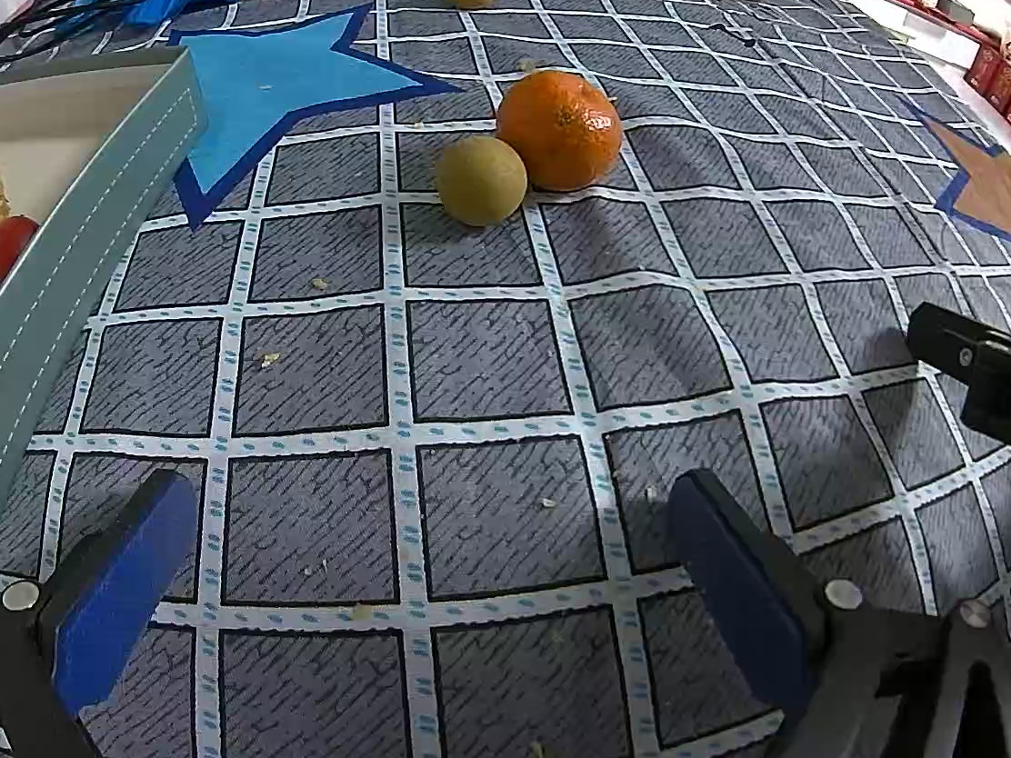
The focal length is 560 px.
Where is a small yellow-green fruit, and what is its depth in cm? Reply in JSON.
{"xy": [481, 180], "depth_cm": 14.7}
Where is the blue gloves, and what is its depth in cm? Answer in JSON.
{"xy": [159, 4], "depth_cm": 26.1}
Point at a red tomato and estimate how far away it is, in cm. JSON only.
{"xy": [10, 247], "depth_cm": 13.0}
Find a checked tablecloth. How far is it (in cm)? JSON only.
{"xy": [496, 385], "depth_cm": 12.8}
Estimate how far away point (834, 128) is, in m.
0.207
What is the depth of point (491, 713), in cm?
8.4
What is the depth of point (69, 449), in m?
0.116
